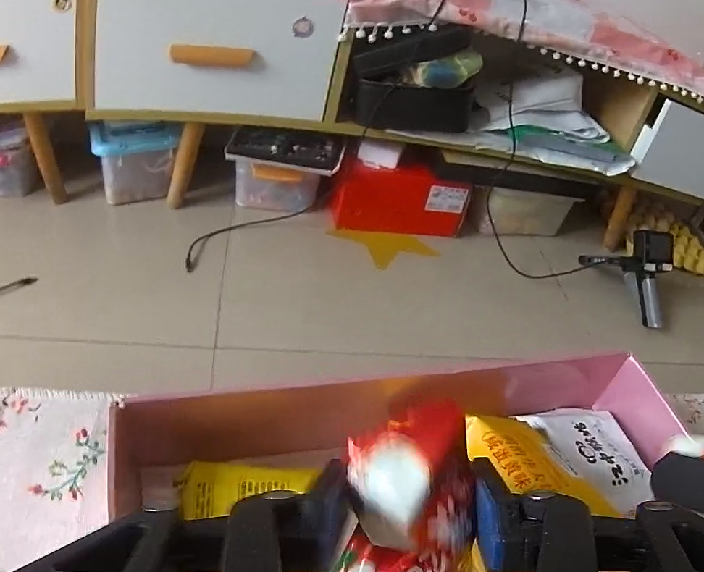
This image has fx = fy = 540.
Input: Camera distance of the pink box at (621, 382), in cm? Answer in a sentence.
Output: Looking through the camera, the pink box at (621, 382) is about 25.1 centimetres away.
Input: In this picture, how far from the camera is pixel (463, 507), in cm? Answer in a sentence.
Output: Looking through the camera, pixel (463, 507) is about 11.9 centimetres away.
Input: Please give distance of the small tripod at (646, 276) from the pink box at (621, 382). [cm] Answer in a sentence.
Output: The estimated distance from the pink box at (621, 382) to the small tripod at (646, 276) is 72.1 centimetres.
Input: How far back from the lens is pixel (373, 519), in cm? Answer in a sentence.
Output: In this image, the depth of pixel (373, 519) is roughly 11.8 centimetres.
Input: How far back from the lens is the long low cabinet at (208, 51), in cm? Answer in a sentence.
Output: The estimated depth of the long low cabinet at (208, 51) from the camera is 68.5 centimetres.
Input: Depth reading at the small tripod at (646, 276), in cm? Answer in a sentence.
Output: From the viewpoint of this photo, the small tripod at (646, 276) is 86.0 centimetres away.
